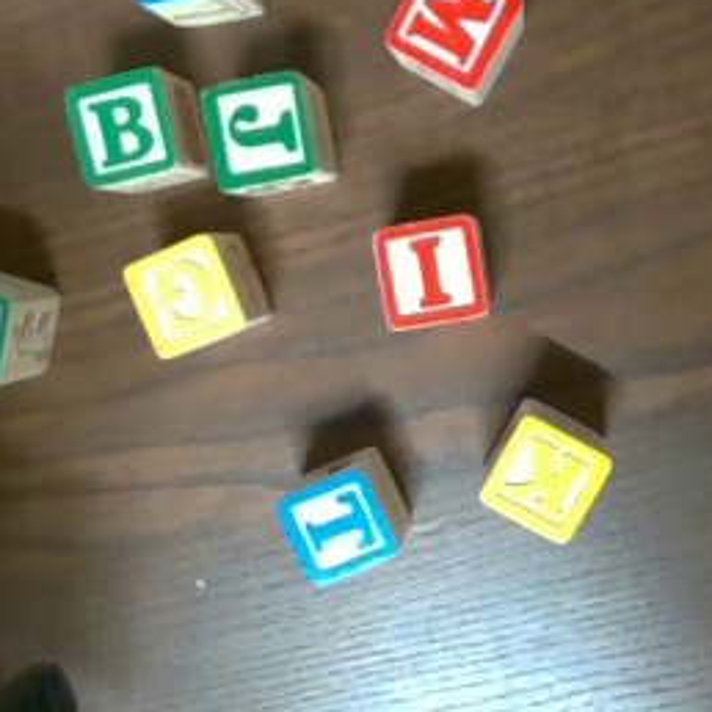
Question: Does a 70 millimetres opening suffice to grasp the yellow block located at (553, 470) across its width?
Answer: yes

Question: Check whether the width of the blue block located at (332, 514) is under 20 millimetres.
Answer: no

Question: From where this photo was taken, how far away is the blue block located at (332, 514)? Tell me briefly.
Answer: Roughly 276 millimetres.

